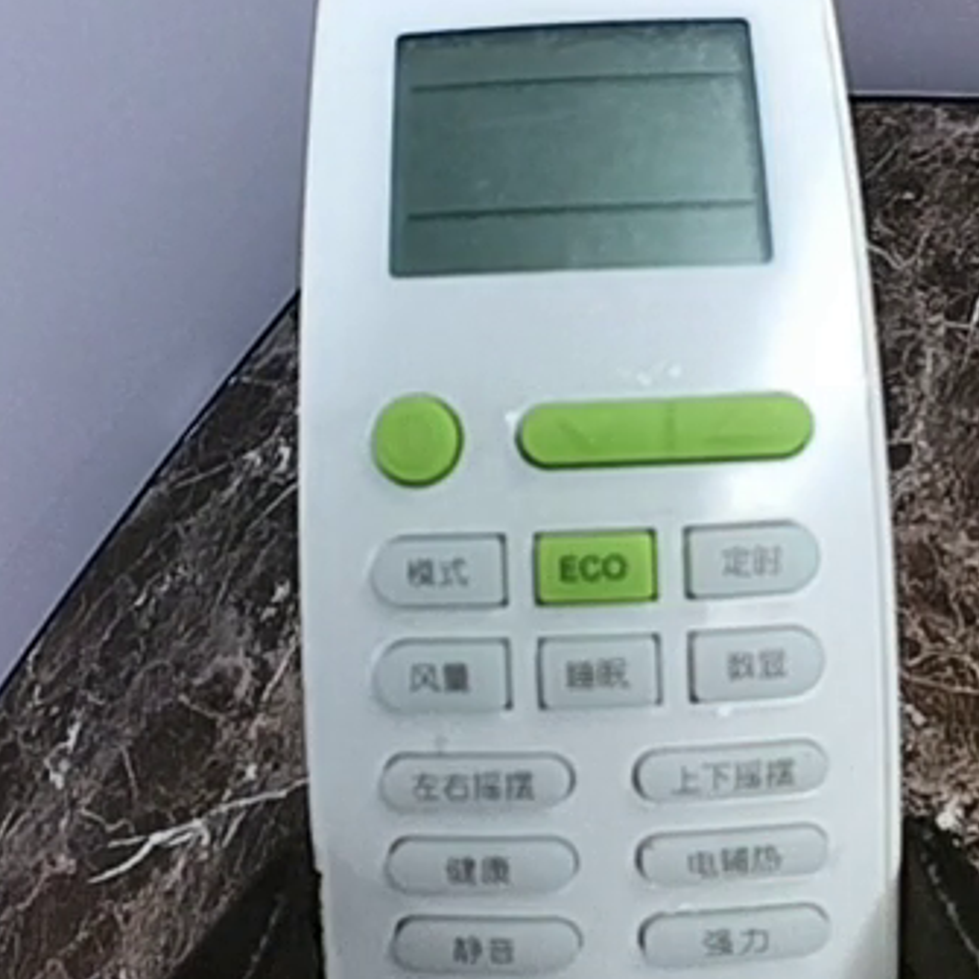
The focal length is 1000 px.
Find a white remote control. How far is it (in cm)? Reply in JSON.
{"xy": [600, 577], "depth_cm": 8.7}
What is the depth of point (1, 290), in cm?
56.1
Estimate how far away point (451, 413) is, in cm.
8.9
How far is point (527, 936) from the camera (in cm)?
8.0
